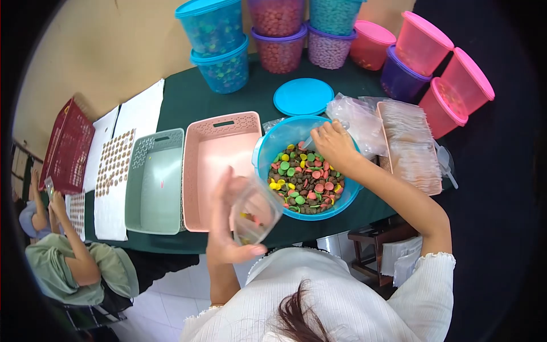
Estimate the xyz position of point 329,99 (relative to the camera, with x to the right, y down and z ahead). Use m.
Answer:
(0.165, -0.214, 0.517)

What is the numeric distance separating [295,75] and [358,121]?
45.8 cm

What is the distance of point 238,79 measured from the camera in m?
0.573

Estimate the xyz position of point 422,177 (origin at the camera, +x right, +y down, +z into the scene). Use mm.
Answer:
(420, 35, 379)

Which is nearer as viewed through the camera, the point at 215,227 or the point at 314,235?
the point at 215,227

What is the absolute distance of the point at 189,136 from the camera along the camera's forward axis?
47.9cm

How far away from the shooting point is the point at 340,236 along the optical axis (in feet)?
3.741

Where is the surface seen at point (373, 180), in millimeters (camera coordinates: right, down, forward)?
(153, 24, 251)

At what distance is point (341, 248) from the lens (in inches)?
43.59

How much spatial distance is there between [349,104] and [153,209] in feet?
2.322

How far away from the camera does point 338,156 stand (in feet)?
0.946

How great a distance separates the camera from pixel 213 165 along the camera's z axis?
51.6cm

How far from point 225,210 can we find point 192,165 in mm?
359

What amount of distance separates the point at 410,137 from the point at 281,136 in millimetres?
394

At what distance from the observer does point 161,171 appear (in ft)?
1.669

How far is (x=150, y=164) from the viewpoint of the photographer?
1.692 ft

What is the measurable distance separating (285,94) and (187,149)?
36.1 centimetres

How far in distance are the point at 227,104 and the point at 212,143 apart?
182 mm

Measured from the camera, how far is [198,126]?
1.627 feet
